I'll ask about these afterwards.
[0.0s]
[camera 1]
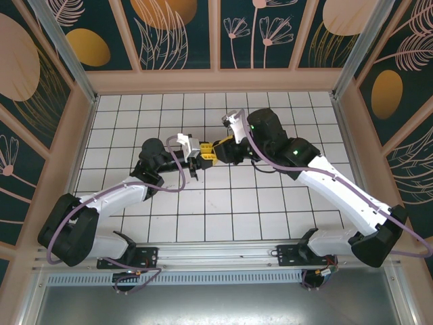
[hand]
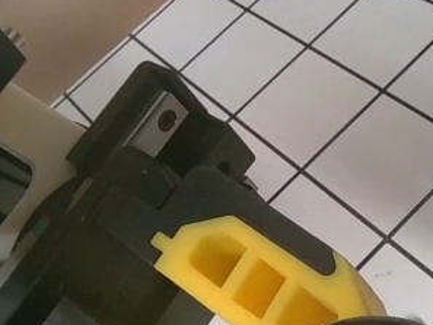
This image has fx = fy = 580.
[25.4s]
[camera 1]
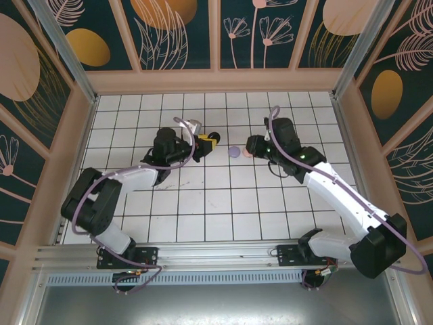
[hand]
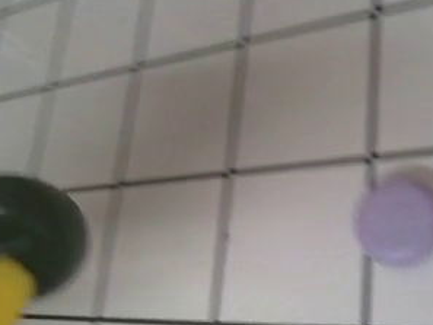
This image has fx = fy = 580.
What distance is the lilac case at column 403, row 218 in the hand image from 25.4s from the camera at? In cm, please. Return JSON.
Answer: {"answer_cm": 29.0}
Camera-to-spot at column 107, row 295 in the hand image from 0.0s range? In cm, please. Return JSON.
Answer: {"answer_cm": 14.2}
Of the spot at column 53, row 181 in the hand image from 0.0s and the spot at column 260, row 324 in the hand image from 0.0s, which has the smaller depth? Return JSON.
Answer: {"answer": "spot at column 260, row 324 in the hand image from 0.0s"}
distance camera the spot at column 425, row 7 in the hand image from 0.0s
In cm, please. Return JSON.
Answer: {"answer_cm": 52.2}
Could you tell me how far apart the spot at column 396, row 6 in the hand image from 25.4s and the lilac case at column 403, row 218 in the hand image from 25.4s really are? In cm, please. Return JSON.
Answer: {"answer_cm": 14.7}
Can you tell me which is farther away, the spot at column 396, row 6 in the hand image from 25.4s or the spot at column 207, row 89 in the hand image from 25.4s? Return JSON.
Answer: {"answer": "spot at column 207, row 89 in the hand image from 25.4s"}
